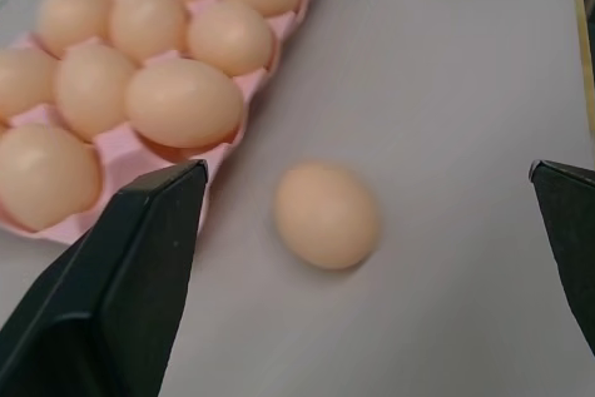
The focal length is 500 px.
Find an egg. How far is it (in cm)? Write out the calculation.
Pixel: (326, 214)
Edges: (272, 216), (380, 216)
Size in pixels = 380 - 272 = 108 px
Real size ≈ 4.2 cm
Depth = focal length · real size / size in pixels = 500 · 4.2 / 108 = 19.4 cm
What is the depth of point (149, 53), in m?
0.24
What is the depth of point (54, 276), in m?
0.07
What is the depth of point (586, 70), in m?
0.26
